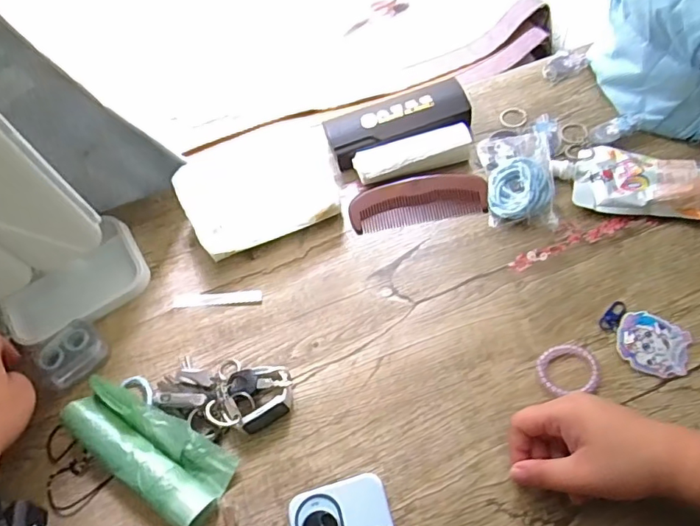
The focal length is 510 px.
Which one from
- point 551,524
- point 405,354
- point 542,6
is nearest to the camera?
point 551,524

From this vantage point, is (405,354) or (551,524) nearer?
(551,524)

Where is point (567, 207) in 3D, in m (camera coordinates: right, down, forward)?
(0.224, -0.057, 0.517)

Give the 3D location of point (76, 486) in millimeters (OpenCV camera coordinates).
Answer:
(-236, 195, 456)

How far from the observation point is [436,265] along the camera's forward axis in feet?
1.68

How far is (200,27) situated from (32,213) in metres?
0.64

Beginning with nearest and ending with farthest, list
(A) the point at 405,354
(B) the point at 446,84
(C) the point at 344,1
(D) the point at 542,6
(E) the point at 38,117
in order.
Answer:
(A) the point at 405,354, (E) the point at 38,117, (B) the point at 446,84, (D) the point at 542,6, (C) the point at 344,1

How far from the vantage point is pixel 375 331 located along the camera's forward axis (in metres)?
0.49

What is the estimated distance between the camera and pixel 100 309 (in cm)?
53.7

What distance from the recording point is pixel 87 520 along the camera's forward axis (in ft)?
1.44

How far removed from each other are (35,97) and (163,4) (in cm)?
57.5

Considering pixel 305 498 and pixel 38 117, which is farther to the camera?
pixel 38 117

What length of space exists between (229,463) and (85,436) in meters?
0.12

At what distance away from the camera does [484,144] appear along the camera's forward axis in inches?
22.62

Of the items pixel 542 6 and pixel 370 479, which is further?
pixel 542 6

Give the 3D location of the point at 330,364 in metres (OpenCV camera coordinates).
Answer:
(-0.017, 0.095, 0.477)

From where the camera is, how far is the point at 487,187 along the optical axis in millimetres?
536

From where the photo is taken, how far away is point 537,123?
581 mm

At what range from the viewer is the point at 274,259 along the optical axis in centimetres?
54.7

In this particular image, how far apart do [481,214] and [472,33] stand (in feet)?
1.87

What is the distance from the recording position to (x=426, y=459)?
417 millimetres

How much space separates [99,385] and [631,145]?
0.58m

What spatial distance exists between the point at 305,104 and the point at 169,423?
610 mm
